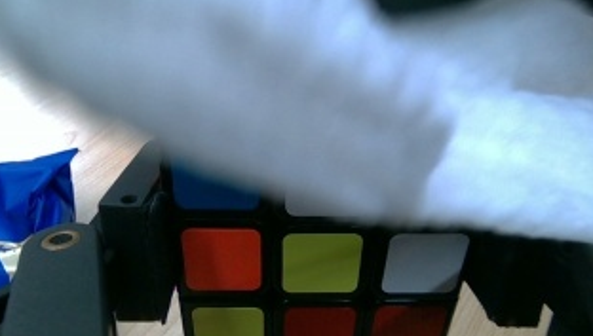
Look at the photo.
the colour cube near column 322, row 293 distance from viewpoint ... 9 centimeters
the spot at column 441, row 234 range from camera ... 8 centimeters
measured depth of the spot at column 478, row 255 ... 8 centimeters
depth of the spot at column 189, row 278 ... 9 centimeters
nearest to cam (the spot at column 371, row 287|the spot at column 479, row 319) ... The spot at column 371, row 287
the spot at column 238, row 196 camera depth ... 8 centimeters
